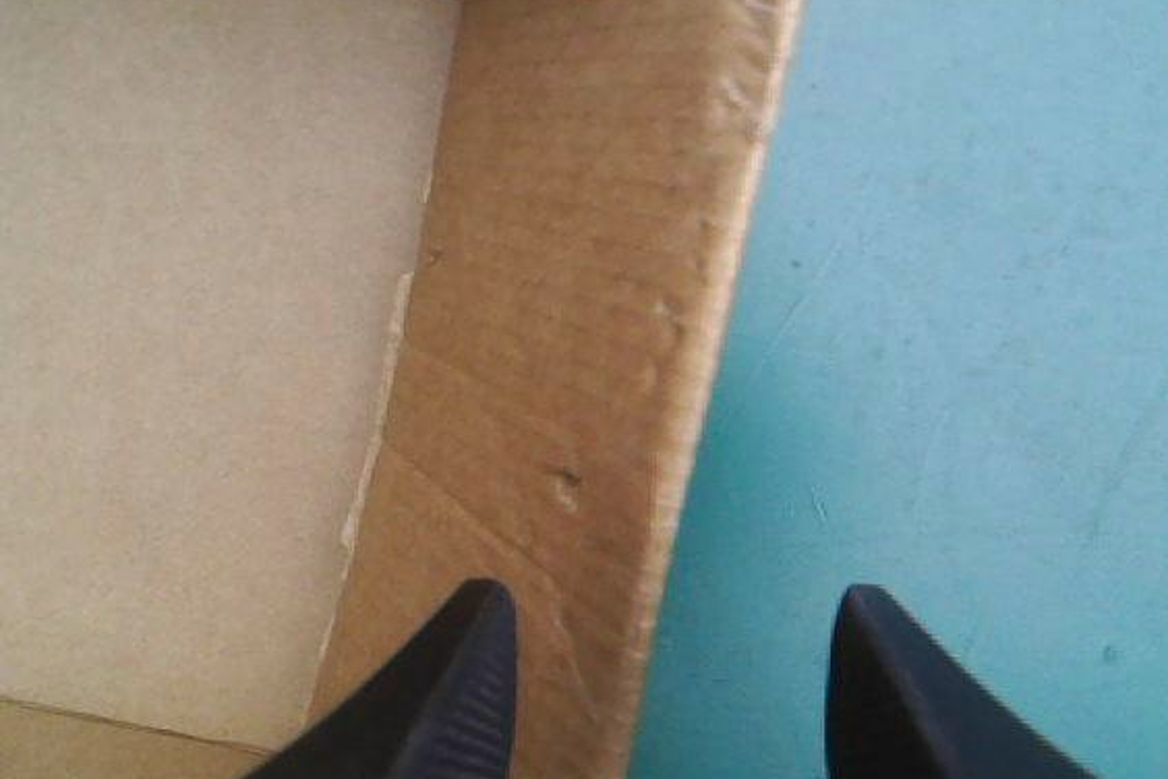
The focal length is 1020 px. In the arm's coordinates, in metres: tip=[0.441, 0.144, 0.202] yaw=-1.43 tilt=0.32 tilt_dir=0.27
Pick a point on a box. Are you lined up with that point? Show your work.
Box: pixel (305, 409)
Going straight down, the gripper lands at: (673, 636)
Gap right in the picture ≈ -0.086 m
Gap up in the picture ≈ 0.020 m
Picture right, in the arm's axes = (cos(yaw), sin(yaw)) = (cos(-1.43), sin(-1.43)) = (0.140, -0.990)
Picture up, in the arm's axes = (-sin(yaw), cos(yaw)) = (0.990, 0.140)
Move = gap right × picture right + gap up × picture up = -0.086 × (0.140, -0.990) + 0.020 × (0.990, 0.140) = (0.008, 0.088) m
Target = tip + move = (0.441, 0.144) + (0.008, 0.088) = (0.449, 0.232) m
Length of the move = √(0.008² + 0.088²) = 0.088 m
Lined up (within 0.02 m)? 0.088 ≥ 0.02, so no
